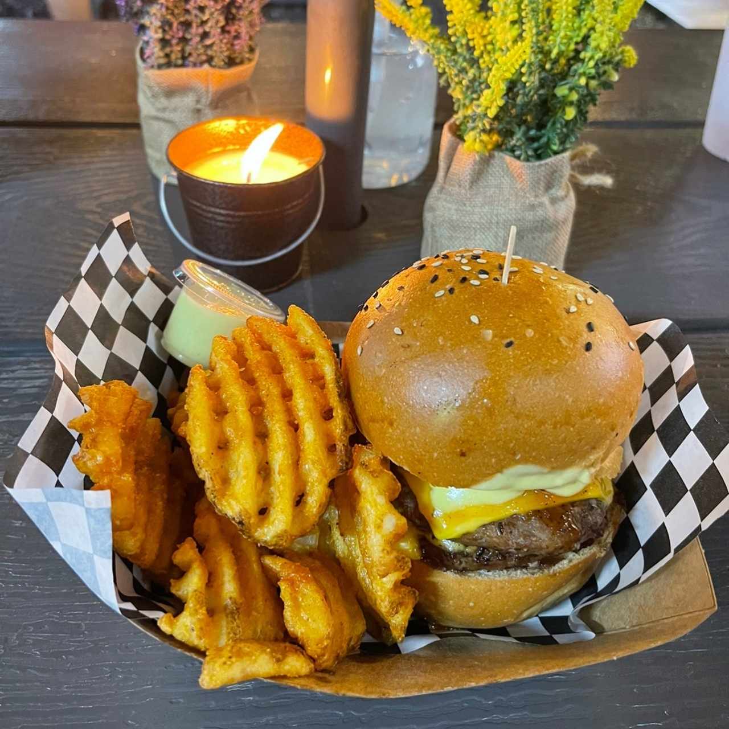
what's the real distance the brown paper basket at (502, 658) to the sesame seed bun at (491, 369) -> About 0.102 metres.
Which one's further back, the sesame seed bun at (491, 369) or the surface at (602, 570)? -> The surface at (602, 570).
Checking: how far is the beef patty at (516, 534) from my camera right now? -> About 0.411 metres.
